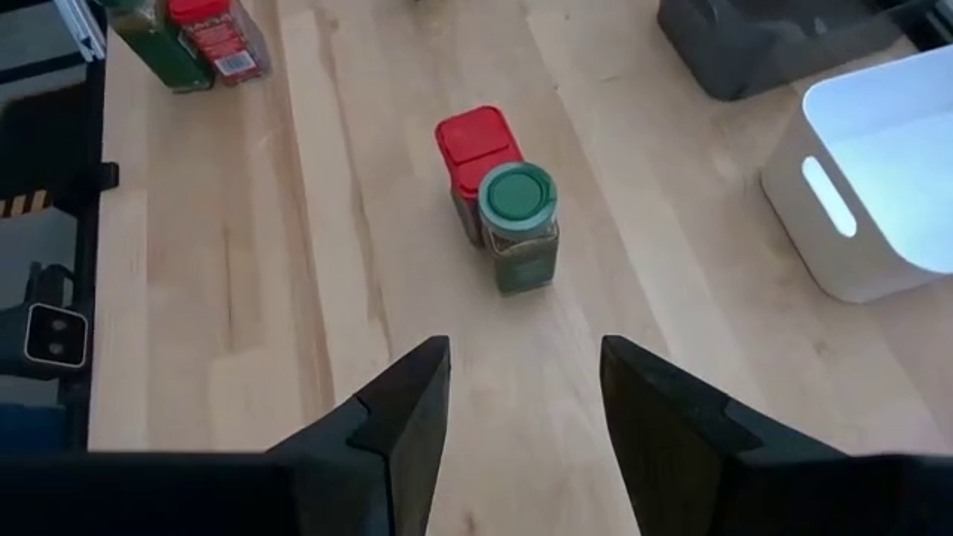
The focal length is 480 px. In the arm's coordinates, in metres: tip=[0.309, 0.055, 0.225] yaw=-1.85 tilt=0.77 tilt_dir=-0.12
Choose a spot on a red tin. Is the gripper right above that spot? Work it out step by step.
Red tin: pixel (480, 149)
Spot straight below the gripper: (548, 430)
Gap right in the image ≈ -0.034 m
Gap up in the image ≈ 0.168 m
Image right, in the arm's axes = (cos(yaw), sin(yaw)) = (cos(-1.85), sin(-1.85)) = (-0.276, -0.961)
Image up, in the arm's axes = (-sin(yaw), cos(yaw)) = (0.961, -0.276)
Move = gap right × image right + gap up × image up = -0.034 × (-0.276, -0.961) + 0.168 × (0.961, -0.276) = (0.171, -0.014) m
Target = tip + move = (0.309, 0.055) + (0.171, -0.014) = (0.480, 0.041) m
Distance to move = √(0.171² + (-0.014)²) = 0.172 m
Lined up (within 0.02 m)? 0.172 ≥ 0.02, so no
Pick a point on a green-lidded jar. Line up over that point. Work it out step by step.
Green-lidded jar: pixel (520, 210)
Spot straight below the gripper: (548, 430)
Gap right in the image ≈ -0.008 m
Gap up in the image ≈ 0.108 m
Image right, in the arm's axes = (cos(yaw), sin(yaw)) = (cos(-1.85), sin(-1.85)) = (-0.276, -0.961)
Image up, in the arm's axes = (-sin(yaw), cos(yaw)) = (0.961, -0.276)
Move = gap right × image right + gap up × image up = -0.008 × (-0.276, -0.961) + 0.108 × (0.961, -0.276) = (0.106, -0.022) m
Target = tip + move = (0.309, 0.055) + (0.106, -0.022) = (0.415, 0.033) m
Distance to move = √(0.106² + (-0.022)²) = 0.108 m
Already lined up (within 0.02 m)? 0.108 ≥ 0.02, so no
